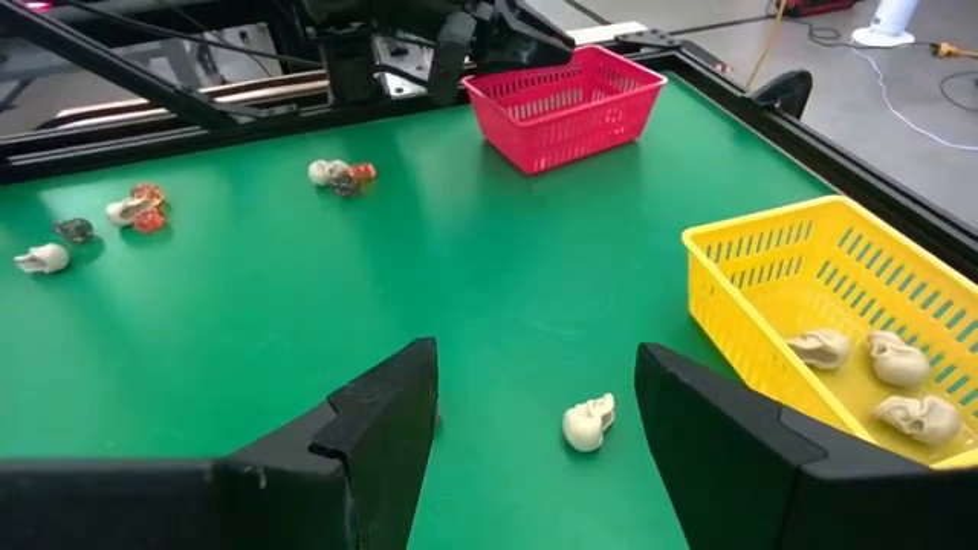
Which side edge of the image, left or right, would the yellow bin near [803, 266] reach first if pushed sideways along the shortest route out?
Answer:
right
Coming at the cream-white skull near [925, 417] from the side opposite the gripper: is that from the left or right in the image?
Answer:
right
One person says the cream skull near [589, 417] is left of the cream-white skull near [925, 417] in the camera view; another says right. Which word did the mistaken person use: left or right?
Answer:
right
